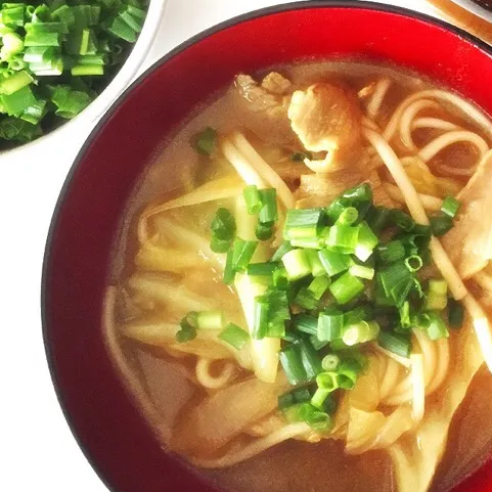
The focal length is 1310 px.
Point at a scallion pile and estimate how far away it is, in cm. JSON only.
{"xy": [332, 292], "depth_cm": 27.8}
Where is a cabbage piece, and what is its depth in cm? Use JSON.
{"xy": [448, 401], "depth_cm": 28.5}
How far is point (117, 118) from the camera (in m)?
0.274
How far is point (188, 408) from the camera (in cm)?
28.5
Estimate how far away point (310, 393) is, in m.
0.281
